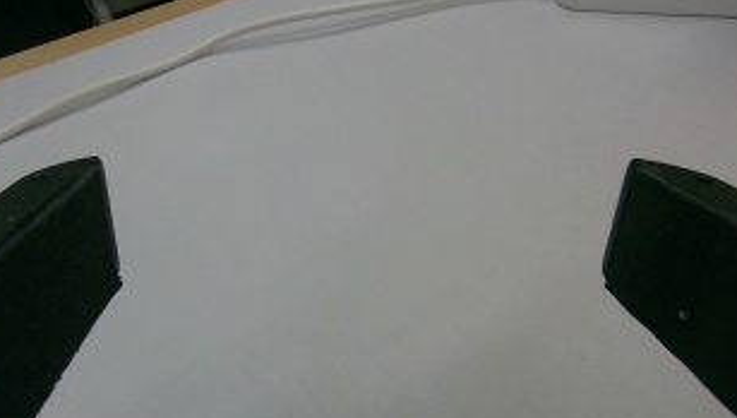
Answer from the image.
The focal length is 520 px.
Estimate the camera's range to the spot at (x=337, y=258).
Approximately 8.9 in
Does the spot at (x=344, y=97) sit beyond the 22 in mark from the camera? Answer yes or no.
No
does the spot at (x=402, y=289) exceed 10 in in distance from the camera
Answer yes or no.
No
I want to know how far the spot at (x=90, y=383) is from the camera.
Approximately 7.3 in
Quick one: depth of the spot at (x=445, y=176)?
Approximately 10.4 in
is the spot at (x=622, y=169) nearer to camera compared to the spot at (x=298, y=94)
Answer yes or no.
Yes
